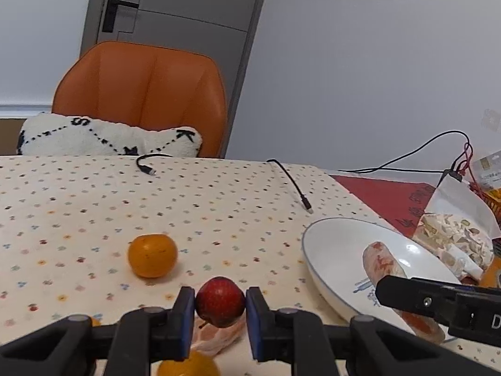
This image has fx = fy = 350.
In a largest-first ranking, would it be wrong to place the small red fruit at (219,300) ahead of the large orange at (152,254)?
yes

With depth measured from the camera, does `depth(the large orange at (152,254)) < depth(the small red fruit at (219,300))` hold?
no

Would placing the large orange at (152,254) require more free space than placing the small red fruit at (219,300)?
yes

To group a napkin with the large orange at (152,254), which side of the photo, right or left, should it be placed on?
left

Where would you grab the white plate at (333,243), its right or left side, to pull it out toward the nearest side edge of the image?
right

